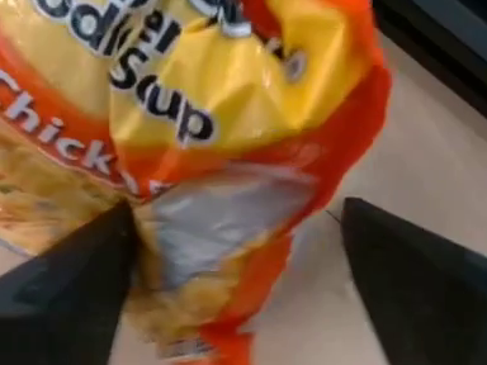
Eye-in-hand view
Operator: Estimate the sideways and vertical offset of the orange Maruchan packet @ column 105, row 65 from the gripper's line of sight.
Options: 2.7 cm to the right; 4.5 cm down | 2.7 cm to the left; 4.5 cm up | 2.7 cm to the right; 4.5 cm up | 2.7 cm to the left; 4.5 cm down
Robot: 2.7 cm to the left; 4.5 cm up
